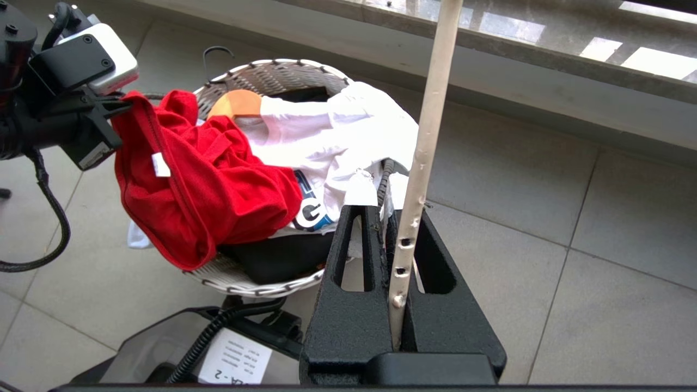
is the camera less than 100 centimetres away from the spot at (643, 166)
Return a boolean.

true

Give the 3D distance separating the spot at (583, 72) and the spot at (581, 309).

46.3 centimetres

The spot at (583, 72) is it farther from camera than the spot at (497, 289)? Return a boolean.

false

What's the range from the camera to the spot at (229, 287)?

48.5 centimetres

Estimate depth: the spot at (581, 309).

70.7 centimetres

